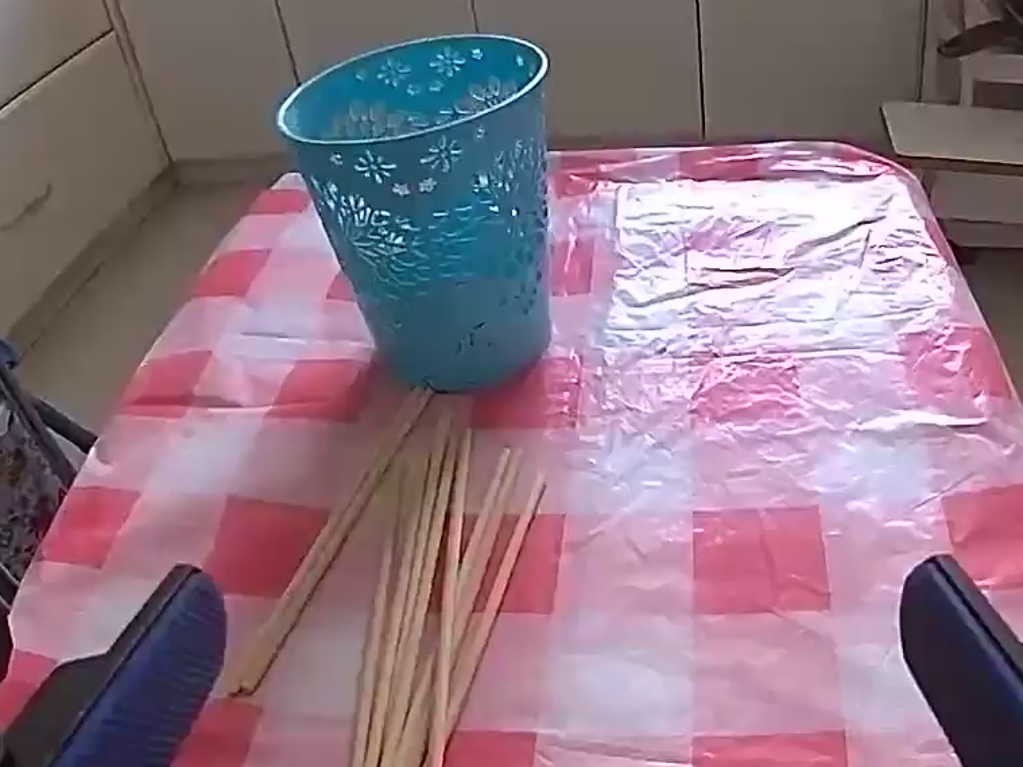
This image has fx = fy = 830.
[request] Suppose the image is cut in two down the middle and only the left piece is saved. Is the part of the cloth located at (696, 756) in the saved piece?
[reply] no
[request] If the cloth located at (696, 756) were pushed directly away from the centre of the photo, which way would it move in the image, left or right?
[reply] right
